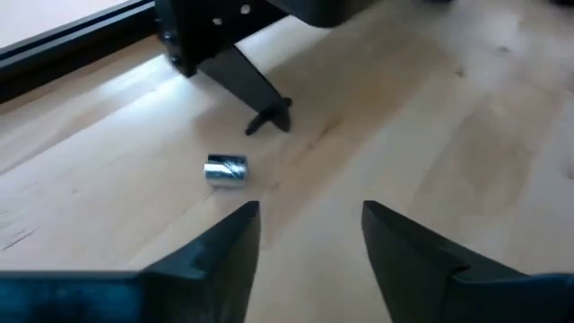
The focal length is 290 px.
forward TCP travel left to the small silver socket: 4.2 cm
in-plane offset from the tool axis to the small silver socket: 4.3 cm left, then 0.2 cm up
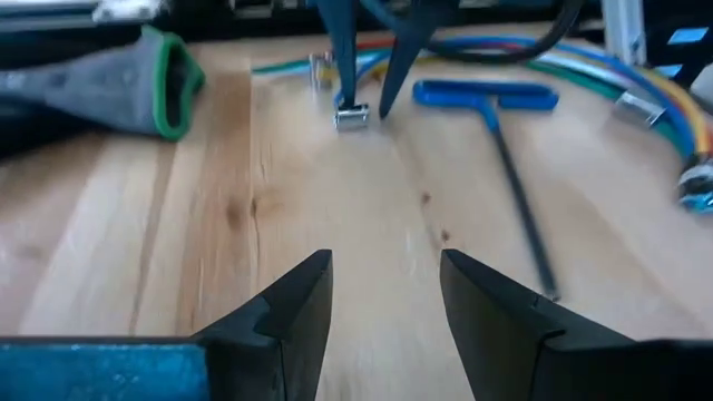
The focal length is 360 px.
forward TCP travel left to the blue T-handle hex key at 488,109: 15.4 cm
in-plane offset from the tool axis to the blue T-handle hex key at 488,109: 7.7 cm right, then 3.2 cm up
